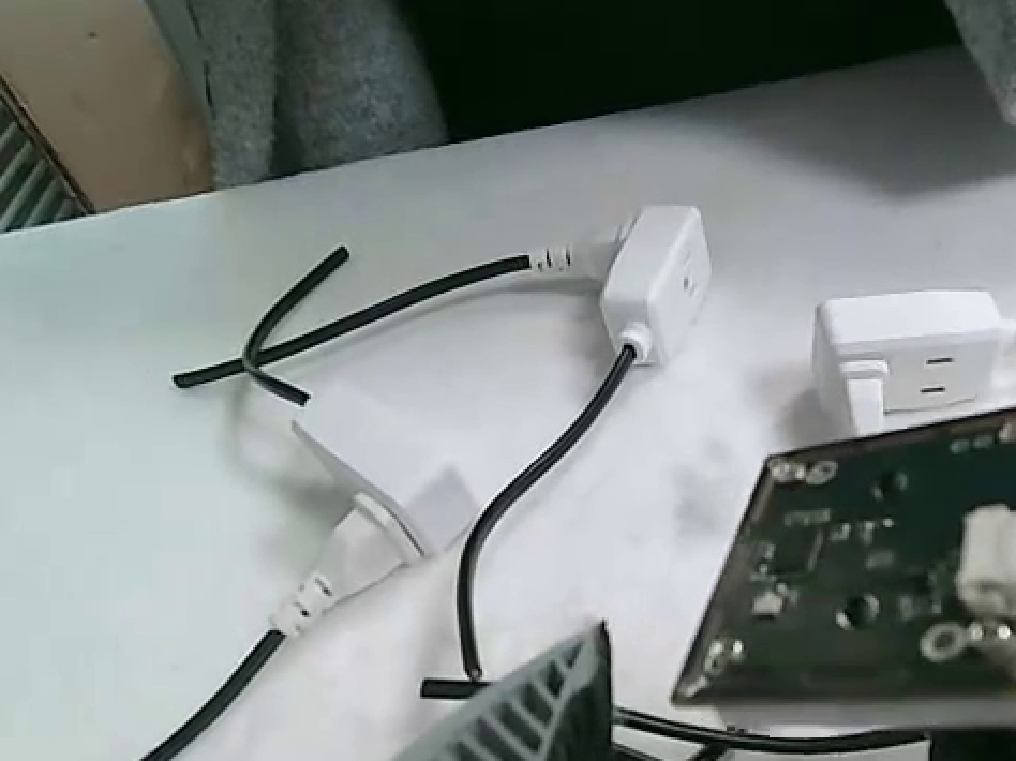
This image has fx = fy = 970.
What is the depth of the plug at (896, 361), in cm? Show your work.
True span ~ 4.9 cm
Endpoints: (812, 369), (1002, 353)
Apparent span = sqrt((1002 - 812)**2 + (369 - 353)**2) = 191 px
Distance from the camera = focal length * true span / apparent span = 970 * 4.9 / 191 = 24.9 cm
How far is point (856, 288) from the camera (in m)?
0.293
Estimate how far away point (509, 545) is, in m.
0.252
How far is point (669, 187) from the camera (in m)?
0.342
